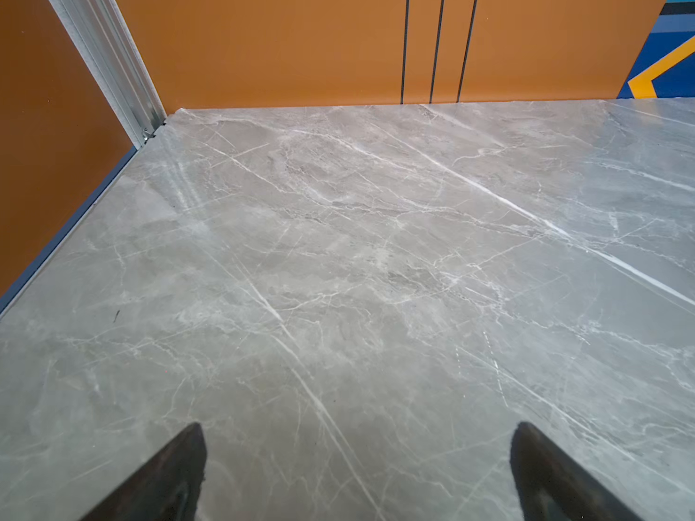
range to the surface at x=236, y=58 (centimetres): 39
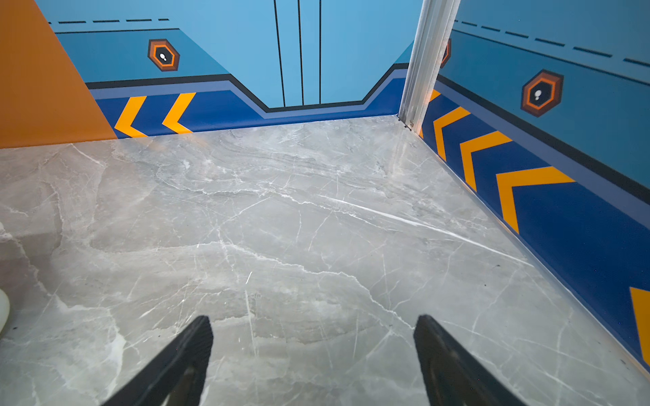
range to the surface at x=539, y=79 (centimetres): 26
